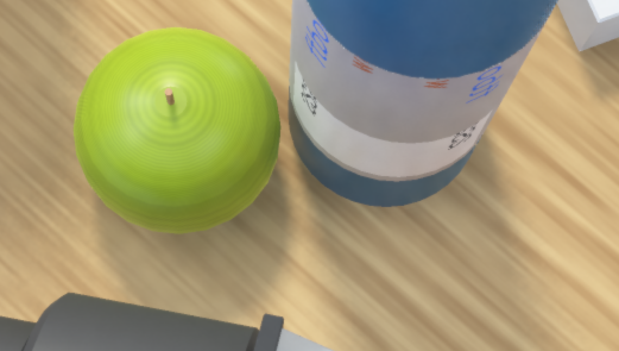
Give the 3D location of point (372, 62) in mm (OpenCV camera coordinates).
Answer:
(17, -31, 344)

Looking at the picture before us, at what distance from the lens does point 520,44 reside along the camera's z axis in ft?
1.123

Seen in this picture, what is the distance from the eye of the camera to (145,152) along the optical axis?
42.6cm

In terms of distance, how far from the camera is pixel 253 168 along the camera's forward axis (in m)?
0.440

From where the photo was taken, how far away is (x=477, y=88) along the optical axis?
36.1cm

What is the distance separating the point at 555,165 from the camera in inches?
19.53

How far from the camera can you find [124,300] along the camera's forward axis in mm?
477

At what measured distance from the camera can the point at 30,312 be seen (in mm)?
475

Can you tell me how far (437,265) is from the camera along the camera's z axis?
48.4cm

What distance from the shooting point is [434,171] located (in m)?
0.448
